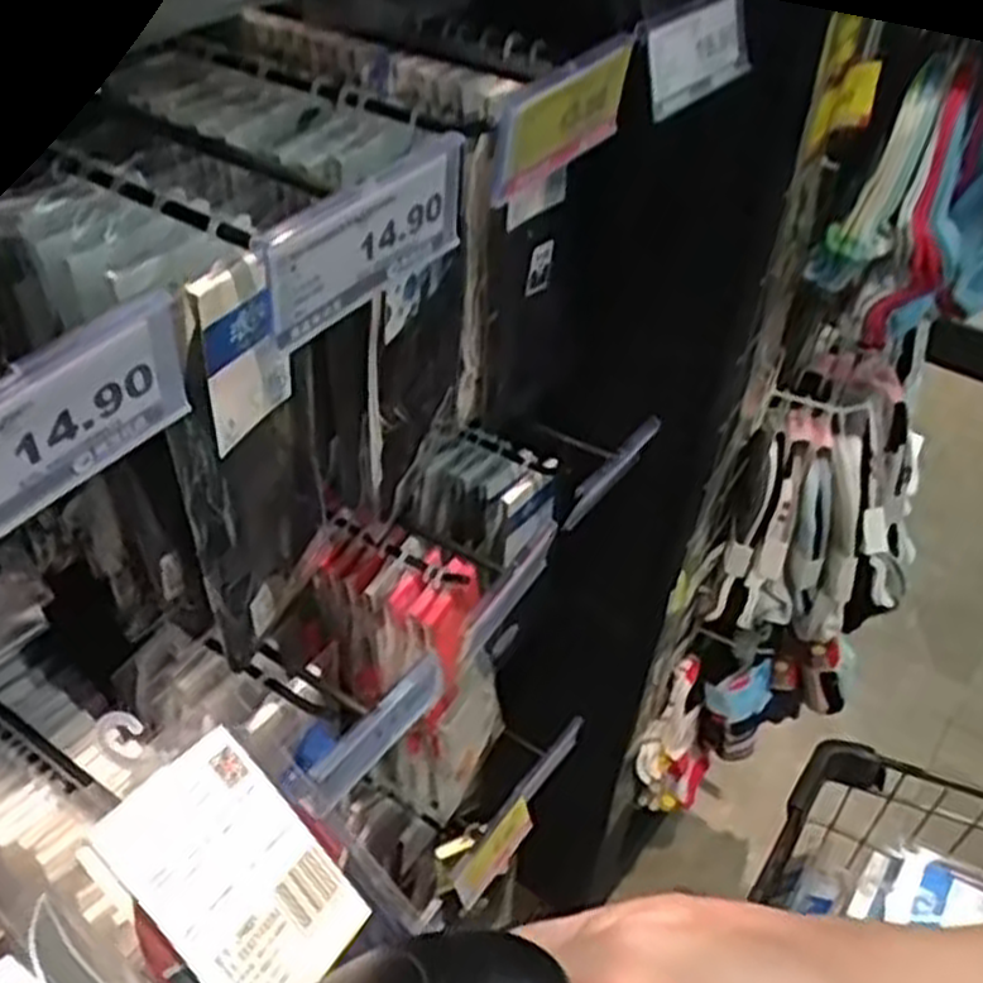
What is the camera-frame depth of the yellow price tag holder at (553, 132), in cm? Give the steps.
Opposite edges: (634, 35), (492, 206)
Real size across the line of sight: about 9.7 cm
Size in the image = sqrt((634 - 492)^2 + (206 - 35)^2) = 222 px
Focal length: about 1000 px
Depth = focal length * real size / size in the image = 1000 * 9.7 / 222 = 43.7 cm
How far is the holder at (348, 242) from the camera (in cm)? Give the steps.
Opposite edges: (460, 136), (279, 348)
Real size across the line of sight: about 10.0 cm
Size in the image = sqrt((460 - 279)^2 + (348 - 136)^2) = 279 px
Depth = focal length * real size / size in the image = 1000 * 10.0 / 279 = 35.8 cm
